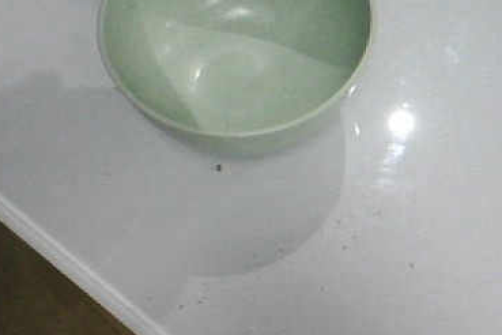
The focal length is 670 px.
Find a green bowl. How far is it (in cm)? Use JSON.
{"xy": [236, 25], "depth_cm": 38.4}
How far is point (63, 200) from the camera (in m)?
0.355
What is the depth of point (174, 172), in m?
0.360
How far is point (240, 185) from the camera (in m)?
0.356
